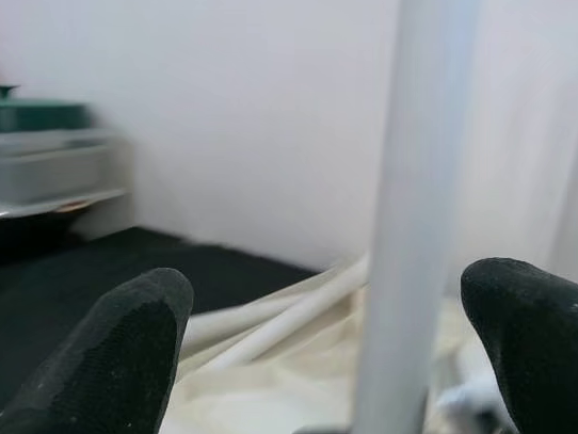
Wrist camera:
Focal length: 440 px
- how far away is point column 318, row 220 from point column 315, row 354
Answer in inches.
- Approximately 13.8 in
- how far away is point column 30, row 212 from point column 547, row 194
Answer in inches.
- Approximately 35.8 in
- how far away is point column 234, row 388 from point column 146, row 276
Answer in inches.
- Approximately 17.1 in
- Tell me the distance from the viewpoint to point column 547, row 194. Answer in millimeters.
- Approximately 669 mm
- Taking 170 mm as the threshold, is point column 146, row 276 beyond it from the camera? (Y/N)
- N
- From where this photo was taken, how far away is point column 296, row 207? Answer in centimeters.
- Approximately 88.0 cm
